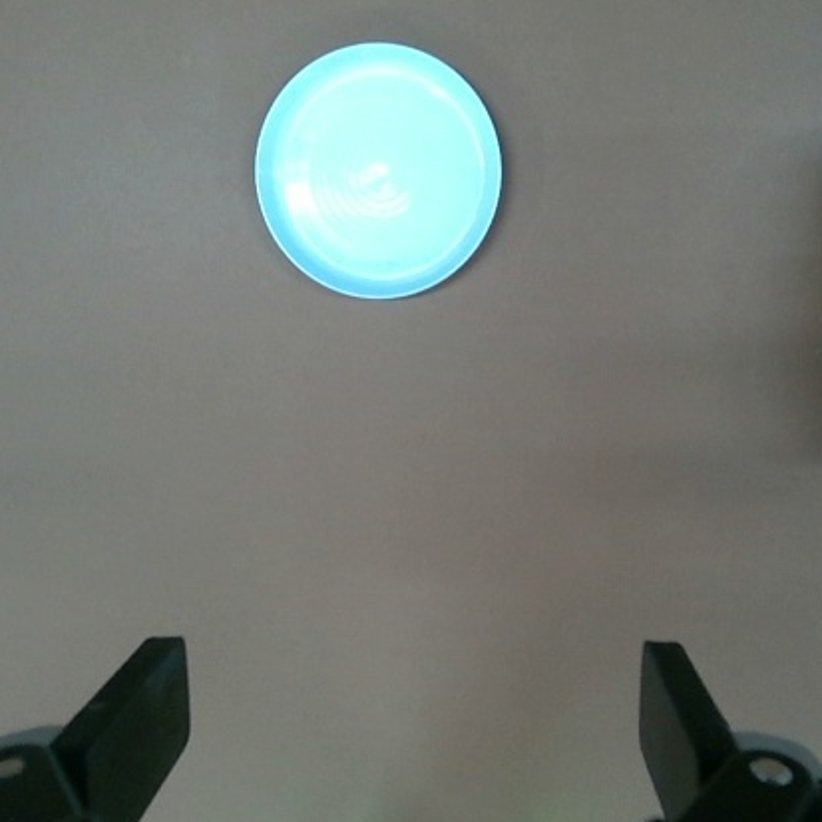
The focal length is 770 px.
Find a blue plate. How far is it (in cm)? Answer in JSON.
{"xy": [379, 146], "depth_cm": 58.2}
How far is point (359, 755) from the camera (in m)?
0.679
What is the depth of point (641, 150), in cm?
57.7
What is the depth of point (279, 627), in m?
0.662
